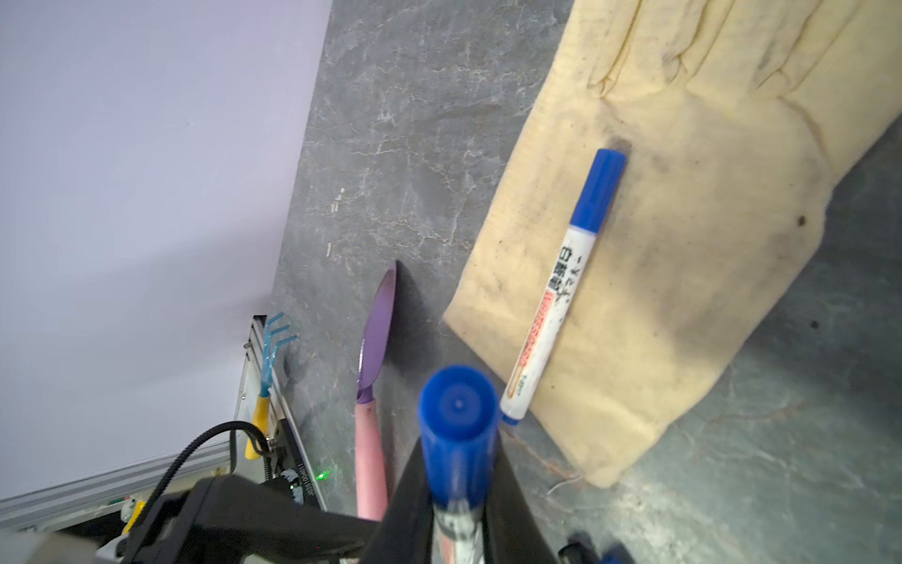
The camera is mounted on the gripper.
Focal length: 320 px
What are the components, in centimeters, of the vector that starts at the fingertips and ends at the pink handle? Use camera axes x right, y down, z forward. (-7.0, 7.8, 16.1)
